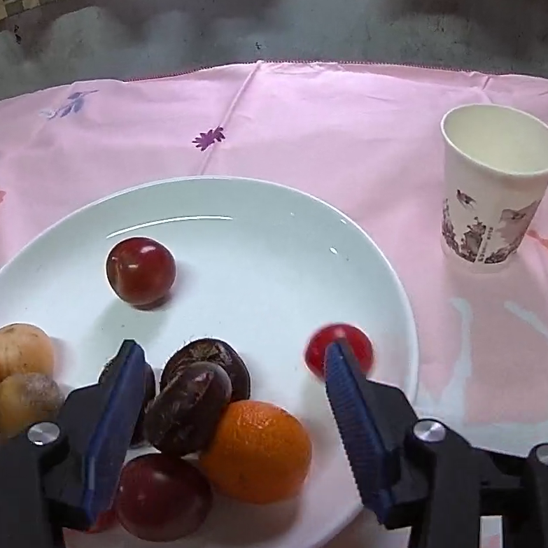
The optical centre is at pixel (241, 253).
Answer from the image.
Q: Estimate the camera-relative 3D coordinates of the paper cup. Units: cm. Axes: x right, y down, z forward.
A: (12.8, -2.8, 18.2)
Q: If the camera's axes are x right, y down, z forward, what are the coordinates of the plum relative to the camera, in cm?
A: (-5.4, 1.7, 23.6)
